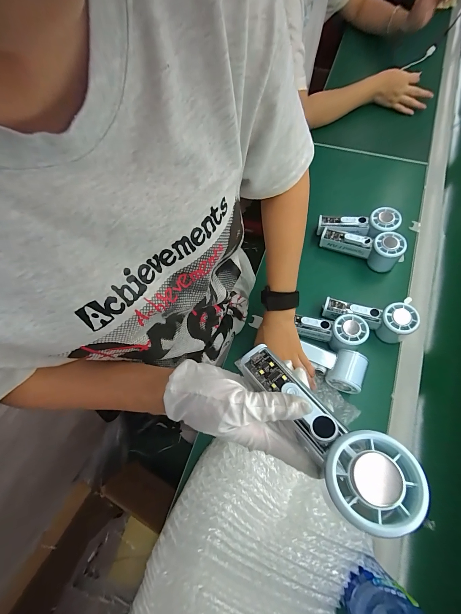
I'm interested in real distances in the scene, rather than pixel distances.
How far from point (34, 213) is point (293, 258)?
0.324 metres

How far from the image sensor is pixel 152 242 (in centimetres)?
20.5

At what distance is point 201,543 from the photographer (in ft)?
1.076

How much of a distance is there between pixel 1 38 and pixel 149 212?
0.094 metres

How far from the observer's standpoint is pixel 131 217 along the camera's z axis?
0.189 meters

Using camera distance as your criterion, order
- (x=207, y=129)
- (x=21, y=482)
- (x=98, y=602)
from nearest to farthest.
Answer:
(x=207, y=129) < (x=21, y=482) < (x=98, y=602)

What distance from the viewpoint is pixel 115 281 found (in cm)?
19.8

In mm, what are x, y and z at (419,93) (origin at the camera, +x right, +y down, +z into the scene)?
(480, -537, 749)

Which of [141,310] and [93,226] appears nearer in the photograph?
[93,226]

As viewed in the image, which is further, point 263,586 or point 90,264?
point 263,586

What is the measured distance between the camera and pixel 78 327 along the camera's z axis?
195mm

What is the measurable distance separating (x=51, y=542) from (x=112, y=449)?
39.3 cm

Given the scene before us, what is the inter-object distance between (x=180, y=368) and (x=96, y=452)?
3.310ft

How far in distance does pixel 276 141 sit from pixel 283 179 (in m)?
0.068

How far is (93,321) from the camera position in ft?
0.652

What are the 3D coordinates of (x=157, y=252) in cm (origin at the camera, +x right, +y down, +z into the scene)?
(-5.4, -3.9, 21.1)

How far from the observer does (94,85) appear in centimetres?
15.3

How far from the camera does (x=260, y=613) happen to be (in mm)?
281

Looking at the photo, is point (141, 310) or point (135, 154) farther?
point (141, 310)

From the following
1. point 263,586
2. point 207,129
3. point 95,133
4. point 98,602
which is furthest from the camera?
point 98,602

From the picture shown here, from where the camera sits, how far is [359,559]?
30.5cm

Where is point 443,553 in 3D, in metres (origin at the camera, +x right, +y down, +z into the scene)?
(0.373, 0.433, 0.460)

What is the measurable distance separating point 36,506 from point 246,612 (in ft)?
2.747
